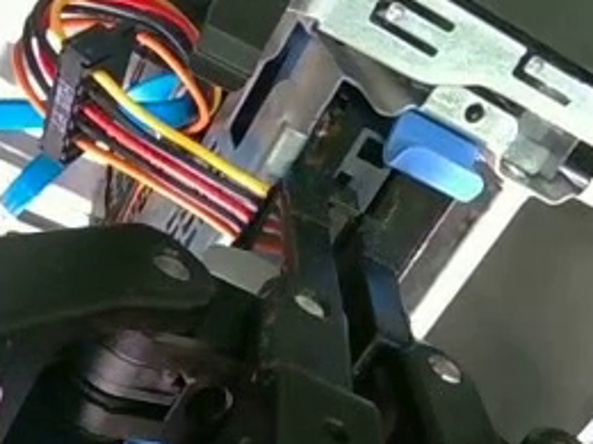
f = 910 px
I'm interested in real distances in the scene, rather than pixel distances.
Question: For the log: distance between the spot at pixel (327, 105) and the spot at pixel (215, 53)?
Answer: around 3.6 centimeters

Question: Depth of the spot at pixel (261, 183) from the viewer?
Answer: around 15.6 centimeters

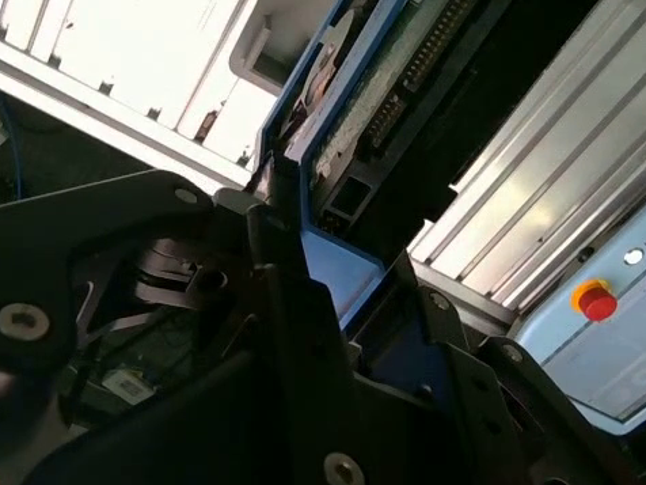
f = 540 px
Question: For the log: distance between the disk near (388, 72) and the spot at pixel (576, 61)?
Answer: around 36.2 centimeters

Question: Depth of the disk near (388, 72) from the viewer?
Answer: around 12.5 centimeters

